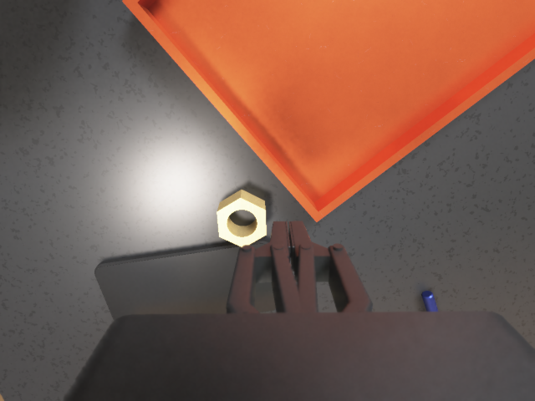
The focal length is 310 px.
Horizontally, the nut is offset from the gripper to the left.
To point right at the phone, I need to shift 95 mm left and 88 mm down.
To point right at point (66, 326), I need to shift 210 mm left and 143 mm down.
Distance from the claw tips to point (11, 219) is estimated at 242 mm.
